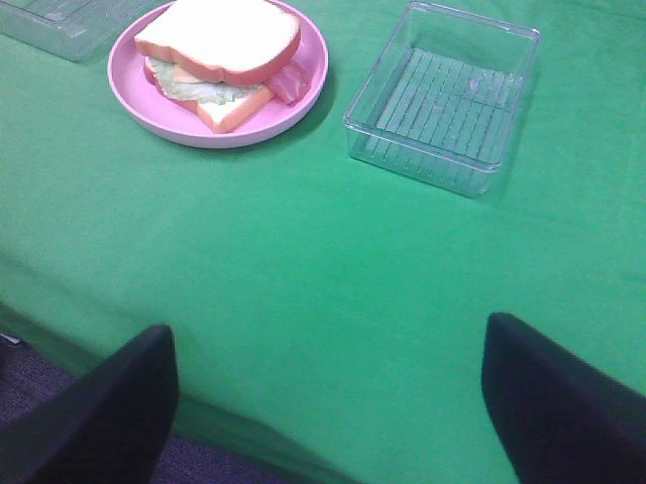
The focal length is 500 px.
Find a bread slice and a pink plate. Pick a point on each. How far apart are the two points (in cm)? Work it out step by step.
Bread slice: pixel (236, 42), depth: about 45.8 cm
Pink plate: pixel (172, 121), depth: about 45.9 cm
Offset in the image plane: about 9.2 cm
Depth offset = 45.9 - 45.8 = 0.1 cm
Straight-line distance = sqrt(offset in the image plane^2 + depth offset^2) = sqrt(9.2^2 + 0.1^2) = 9.2 cm
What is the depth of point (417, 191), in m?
0.435
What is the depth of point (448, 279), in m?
0.387
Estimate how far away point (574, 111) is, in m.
0.494
